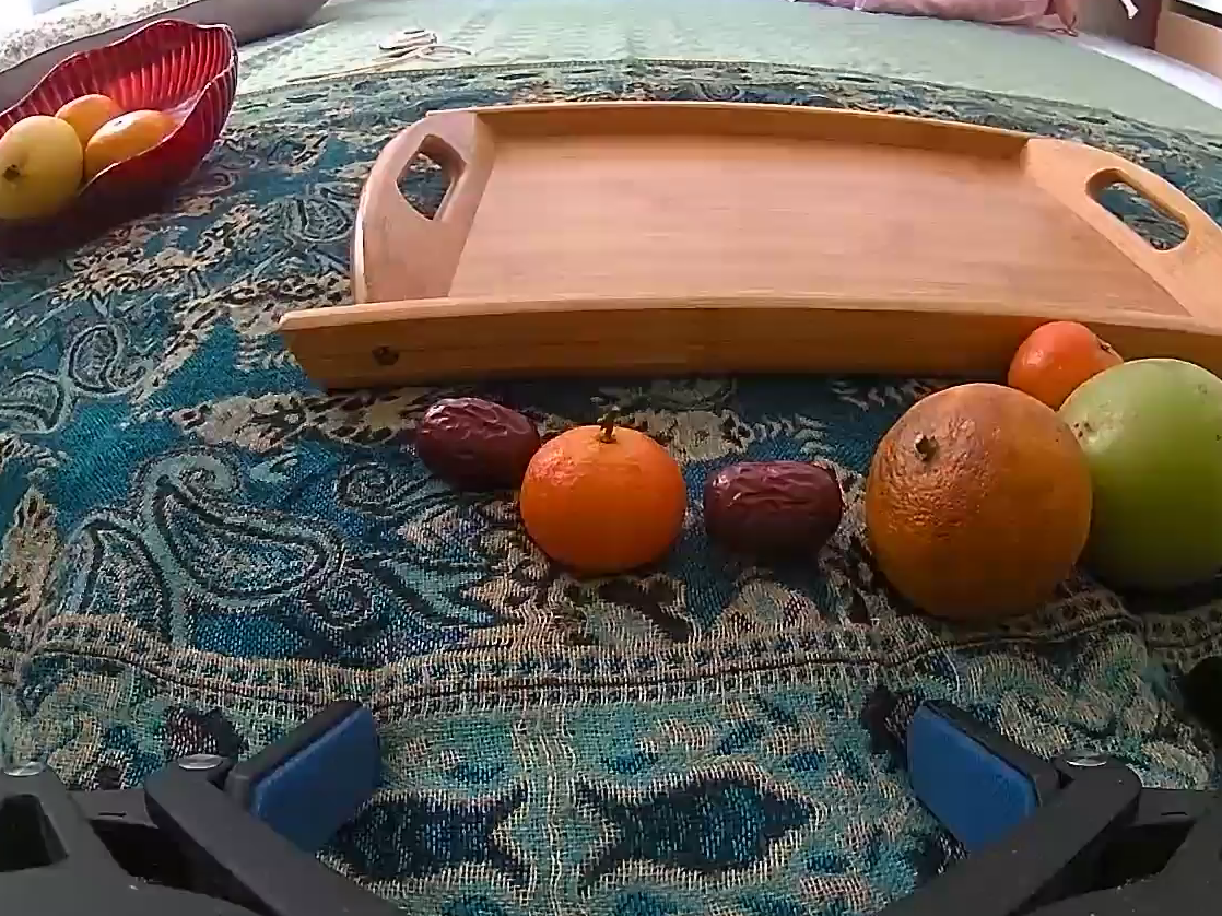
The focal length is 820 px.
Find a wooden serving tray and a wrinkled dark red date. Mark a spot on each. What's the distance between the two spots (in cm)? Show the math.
Wooden serving tray: at (762, 211), depth ≈ 33.2 cm
Wrinkled dark red date: at (478, 443), depth ≈ 19.3 cm
Offset across the image ≈ 14.4 cm
Depth offset = 33.2 − 19.3 = 13.9 cm
Total distance = √(offset across the image² + depth offset²) = √(14.4² + 13.9²) = 20.0 cm
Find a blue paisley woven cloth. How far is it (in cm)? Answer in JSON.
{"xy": [106, 484], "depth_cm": 19.0}
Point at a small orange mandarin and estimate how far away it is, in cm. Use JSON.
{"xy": [603, 501], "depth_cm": 17.2}
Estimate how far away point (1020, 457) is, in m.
0.154
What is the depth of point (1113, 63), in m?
0.977
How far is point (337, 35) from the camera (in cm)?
96.5
